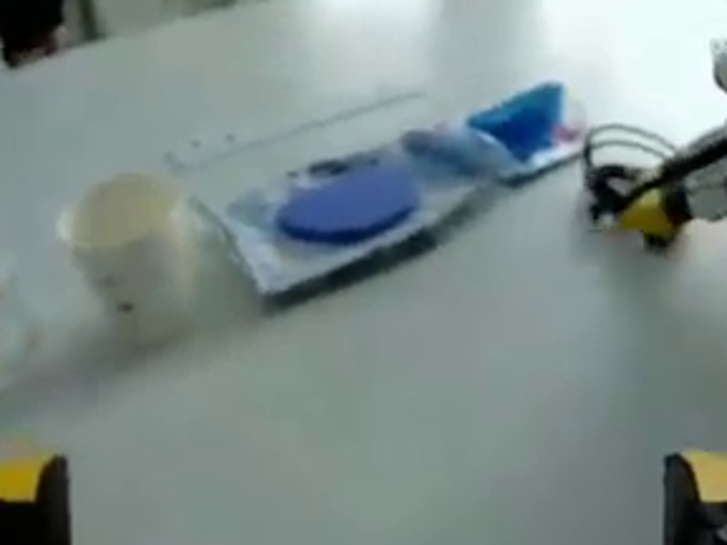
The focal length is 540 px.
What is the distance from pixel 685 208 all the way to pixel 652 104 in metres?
0.329

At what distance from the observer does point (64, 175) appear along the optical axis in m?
0.451

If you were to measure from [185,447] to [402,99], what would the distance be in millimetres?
432

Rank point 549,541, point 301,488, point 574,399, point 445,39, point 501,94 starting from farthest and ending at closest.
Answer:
point 445,39 > point 501,94 > point 574,399 > point 301,488 > point 549,541

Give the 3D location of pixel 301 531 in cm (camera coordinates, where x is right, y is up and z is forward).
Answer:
(-2.7, -11.3, 21.3)

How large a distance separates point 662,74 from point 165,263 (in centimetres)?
72.3

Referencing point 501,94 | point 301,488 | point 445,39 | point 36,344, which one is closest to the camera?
point 301,488

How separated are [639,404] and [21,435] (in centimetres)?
33.4

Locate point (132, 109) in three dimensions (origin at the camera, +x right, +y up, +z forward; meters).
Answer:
(-0.271, 0.187, 0.564)

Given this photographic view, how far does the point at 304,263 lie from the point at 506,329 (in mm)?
134

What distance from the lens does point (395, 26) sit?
791 mm

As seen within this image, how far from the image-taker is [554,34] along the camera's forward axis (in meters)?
0.784

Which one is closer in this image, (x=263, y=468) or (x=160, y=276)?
(x=263, y=468)

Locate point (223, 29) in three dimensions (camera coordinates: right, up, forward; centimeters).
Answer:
(-23.8, 40.9, 81.7)

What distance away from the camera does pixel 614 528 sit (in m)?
0.203

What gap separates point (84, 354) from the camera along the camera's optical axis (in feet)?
0.942

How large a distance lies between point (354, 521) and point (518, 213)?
0.260m

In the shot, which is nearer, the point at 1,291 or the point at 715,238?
the point at 1,291

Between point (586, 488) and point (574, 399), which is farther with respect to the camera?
point (574, 399)

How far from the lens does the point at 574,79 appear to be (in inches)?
24.23

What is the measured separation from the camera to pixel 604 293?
32.1cm

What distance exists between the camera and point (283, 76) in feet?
2.035

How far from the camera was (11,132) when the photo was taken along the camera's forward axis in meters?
0.544
